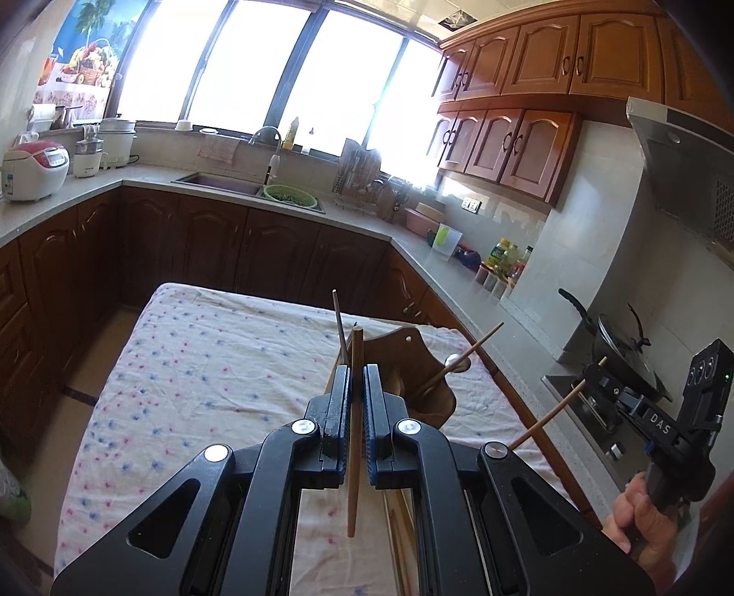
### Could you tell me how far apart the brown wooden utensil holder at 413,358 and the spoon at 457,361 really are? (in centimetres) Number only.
5.9

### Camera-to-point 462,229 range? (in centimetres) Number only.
171.8

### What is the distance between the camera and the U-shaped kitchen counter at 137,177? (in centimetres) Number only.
102.5

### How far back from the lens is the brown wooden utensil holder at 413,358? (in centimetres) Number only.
34.3

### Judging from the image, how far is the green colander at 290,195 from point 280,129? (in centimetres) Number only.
61.4

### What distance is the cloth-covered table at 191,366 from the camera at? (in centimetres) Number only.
37.8

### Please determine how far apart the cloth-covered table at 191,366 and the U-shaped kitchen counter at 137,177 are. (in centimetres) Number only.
129.0

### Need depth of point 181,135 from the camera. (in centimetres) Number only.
133.6

